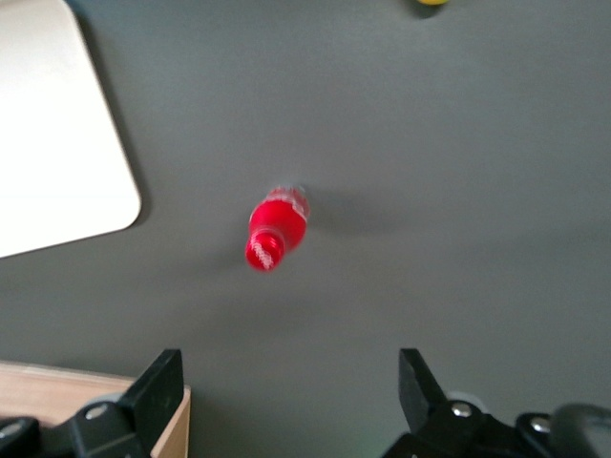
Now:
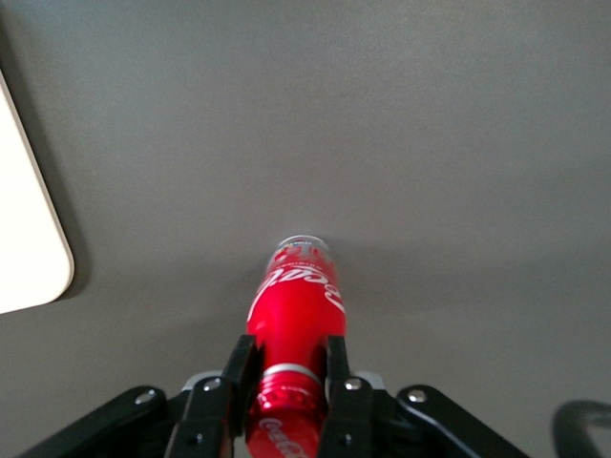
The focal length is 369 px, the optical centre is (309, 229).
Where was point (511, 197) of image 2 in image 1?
[434, 156]
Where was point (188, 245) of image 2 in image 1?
[216, 189]
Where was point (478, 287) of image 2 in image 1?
[413, 219]
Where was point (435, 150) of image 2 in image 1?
[381, 124]
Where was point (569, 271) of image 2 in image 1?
[475, 208]
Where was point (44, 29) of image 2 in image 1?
[122, 45]
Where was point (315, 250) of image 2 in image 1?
[294, 190]
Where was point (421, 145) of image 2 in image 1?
[372, 121]
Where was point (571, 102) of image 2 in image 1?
[473, 92]
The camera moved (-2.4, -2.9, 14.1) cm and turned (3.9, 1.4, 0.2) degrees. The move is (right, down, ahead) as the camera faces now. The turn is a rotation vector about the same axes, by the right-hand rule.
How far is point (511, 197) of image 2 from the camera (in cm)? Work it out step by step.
In image 1: (434, 156)
Lens distortion: small
With the camera's turn undone = (434, 156) rotated by (-3.9, -1.4, -0.2) degrees = (423, 182)
Disparity in x = 423 − 511 = -88 px
Pixels from centre = 423 − 309 = 114 px
Depth = (focal length × move right − pixels from centre × move ahead) ÷ disparity = (369 × (-2.4) − 114 × 14.1) ÷ (-88) = (-885.6 − 1607.4) ÷ (-88) = -2493 ÷ (-88) = 28.3 cm
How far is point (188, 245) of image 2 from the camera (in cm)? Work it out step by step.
In image 1: (216, 189)
Lens distortion: small
With the camera's turn undone = (216, 189) rotated by (-3.9, -1.4, -0.2) degrees = (207, 214)
Disparity in y = 214 − 245 = -31 px
Pixels from centre = 214 − 229 = -15 px
Depth = (focal length × move down − pixels from centre × move ahead) ÷ disparity = (369 × (-2.9) − (-15) × 14.1) ÷ (-31) = (-1070.1 − (-211.5)) ÷ (-31) = -858.6 ÷ (-31) = 27.7 cm
